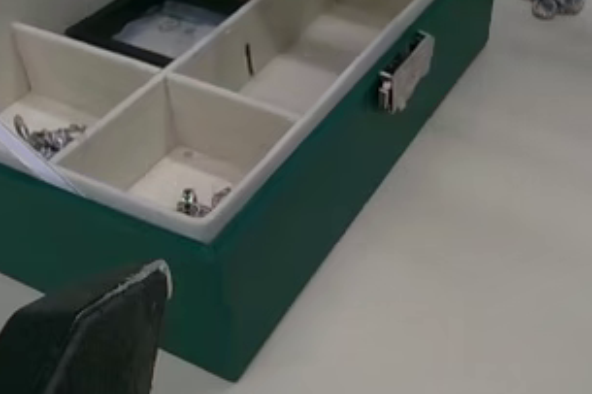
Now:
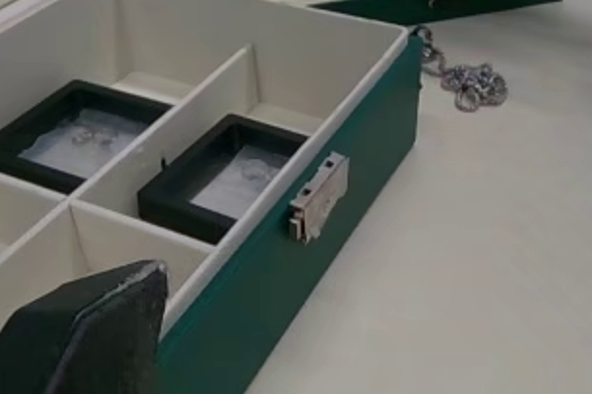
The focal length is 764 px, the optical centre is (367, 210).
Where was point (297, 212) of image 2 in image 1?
[386, 82]
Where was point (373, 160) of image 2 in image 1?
[452, 48]
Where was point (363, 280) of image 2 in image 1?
[435, 167]
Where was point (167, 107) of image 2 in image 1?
out of view
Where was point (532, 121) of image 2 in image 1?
out of view
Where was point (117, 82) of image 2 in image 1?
out of view
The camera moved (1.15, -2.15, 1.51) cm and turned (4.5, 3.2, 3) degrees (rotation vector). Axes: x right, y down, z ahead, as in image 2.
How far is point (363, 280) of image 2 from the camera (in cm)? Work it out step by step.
Same point in image 1: (435, 167)
Lens distortion: small
Without the rotation = (435, 167) rotated by (-4.5, -3.2, -3) degrees = (391, 225)
Shift in y = 225 − 280 = -55 px
Pixels from centre = 225 − 210 = 15 px
Depth = (focal length × move down − pixels from centre × move ahead) / shift = (764 × (-2.15) − 15 × 1.51) / (-55) = (-1642.6 − 22.65) / (-55) = -1665.25 / (-55) = 30.3 cm
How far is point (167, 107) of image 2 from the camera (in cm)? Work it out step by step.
Same point in image 1: out of view, so can't triangulate
Estimated depth ≈ 34.6 cm
